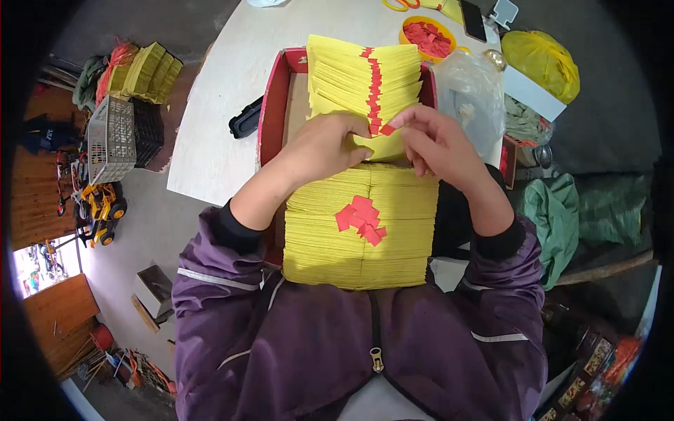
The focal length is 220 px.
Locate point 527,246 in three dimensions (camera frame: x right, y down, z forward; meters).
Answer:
(0.263, 0.052, 0.214)

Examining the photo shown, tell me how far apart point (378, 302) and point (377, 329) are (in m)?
0.045

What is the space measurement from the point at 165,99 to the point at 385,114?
1.726 m

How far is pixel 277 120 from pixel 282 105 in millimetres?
40

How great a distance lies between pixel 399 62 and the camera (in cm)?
27.8

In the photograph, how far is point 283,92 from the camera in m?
0.374

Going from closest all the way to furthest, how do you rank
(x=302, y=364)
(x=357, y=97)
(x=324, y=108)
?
(x=302, y=364) < (x=357, y=97) < (x=324, y=108)

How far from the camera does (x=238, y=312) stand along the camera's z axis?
0.226m

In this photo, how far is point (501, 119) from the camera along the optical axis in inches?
15.14

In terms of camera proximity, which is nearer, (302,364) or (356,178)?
(302,364)

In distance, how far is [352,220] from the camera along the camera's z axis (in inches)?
11.59

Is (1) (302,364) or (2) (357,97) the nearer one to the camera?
(1) (302,364)

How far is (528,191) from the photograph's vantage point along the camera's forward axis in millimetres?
540

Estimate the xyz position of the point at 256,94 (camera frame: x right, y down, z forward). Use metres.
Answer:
(-0.186, -0.256, 0.403)

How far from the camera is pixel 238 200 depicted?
23.0 cm

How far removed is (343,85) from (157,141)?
155.3 centimetres

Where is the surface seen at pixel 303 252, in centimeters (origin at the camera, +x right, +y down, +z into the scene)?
(-5.2, 6.0, 29.5)

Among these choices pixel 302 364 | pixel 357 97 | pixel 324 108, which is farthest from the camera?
pixel 324 108

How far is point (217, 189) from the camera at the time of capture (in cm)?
42.2

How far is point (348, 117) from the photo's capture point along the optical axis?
250 millimetres

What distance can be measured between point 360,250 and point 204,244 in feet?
0.670

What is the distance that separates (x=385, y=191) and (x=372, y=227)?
0.052 meters
